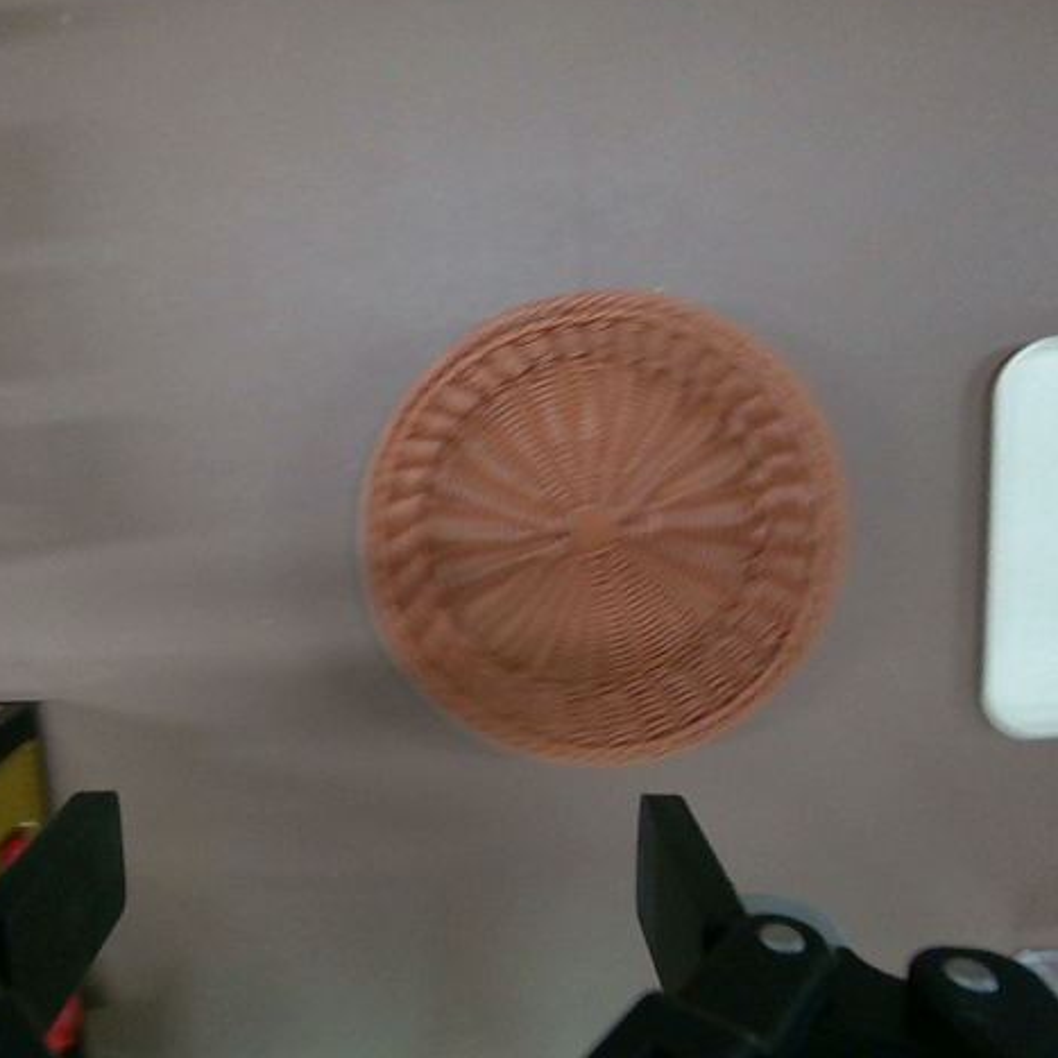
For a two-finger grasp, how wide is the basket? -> 28.8 centimetres.
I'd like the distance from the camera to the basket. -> 57.4 centimetres.
